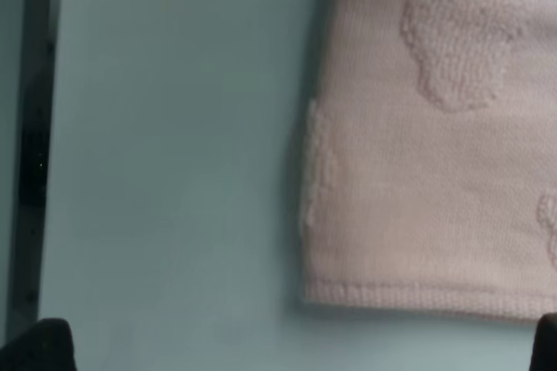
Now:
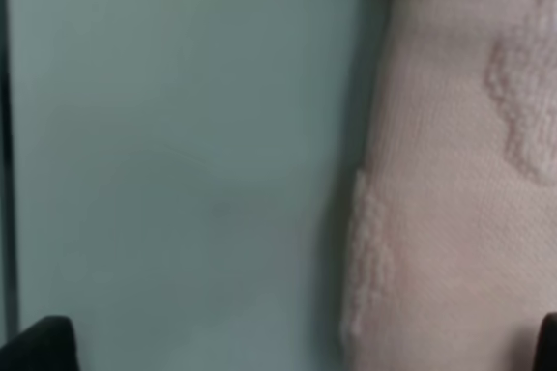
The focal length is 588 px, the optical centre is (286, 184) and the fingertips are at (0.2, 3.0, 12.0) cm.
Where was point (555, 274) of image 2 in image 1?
[463, 185]
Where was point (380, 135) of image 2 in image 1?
[326, 70]
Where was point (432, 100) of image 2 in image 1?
[363, 44]
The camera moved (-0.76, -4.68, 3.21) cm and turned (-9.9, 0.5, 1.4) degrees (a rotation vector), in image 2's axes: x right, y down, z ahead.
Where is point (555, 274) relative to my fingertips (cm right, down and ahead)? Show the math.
Same point in image 1: (463, 185)
Lens distortion: small
With the camera's turn undone = (463, 185) rotated by (9.9, -0.5, -1.4) degrees = (459, 78)
Disparity in y = 78 - 274 = -196 px
Pixels from centre = 78 - 184 = -106 px
Depth = (focal length * move down - pixels from centre * move ahead) / disparity = (588 * (-4.68) - (-106) * 3.21) / (-196) = (-2751.84 - (-340.26)) / (-196) = -2411.58 / (-196) = 12.3 cm
Right of the camera = (x - centre x) * depth / focal length = (555 - 286) * 12.3 / 588 = 5.6 cm
Down from the camera = (y - centre y) * depth / focal length = (274 - 184) * 12.3 / 588 = 1.9 cm
Offset = (right, down, depth) - fingertips = (5.6, 1.9, 12.3) - (0.2, 3.0, 12.0) = (5.4, -1.1, 0.3) cm
Would closing now pinch that exact spot? no
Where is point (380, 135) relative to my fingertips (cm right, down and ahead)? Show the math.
Same point in image 1: (326, 70)
Lens distortion: small
With the camera's turn undone = (326, 70) rotated by (9.9, -0.5, -1.4) degrees = (319, -41)
Disparity in y = -41 - 135 = -176 px
Pixels from centre = -41 - 184 = -225 px
Depth = (focal length * move down - pixels from centre * move ahead) / disparity = (588 * (-4.68) - (-225) * 3.21) / (-176) = (-2751.84 - (-722.25)) / (-176) = -2029.59 / (-176) = 11.5 cm
Right of the camera = (x - centre x) * depth / focal length = (380 - 286) * 11.5 / 588 = 1.8 cm
Down from the camera = (y - centre y) * depth / focal length = (135 - 184) * 11.5 / 588 = -1.0 cm
Offset = (right, down, depth) - fingertips = (1.8, -1.0, 11.5) - (0.2, 3.0, 12.0) = (1.6, -4.0, -0.5) cm
Would closing now pinch that exact spot? no
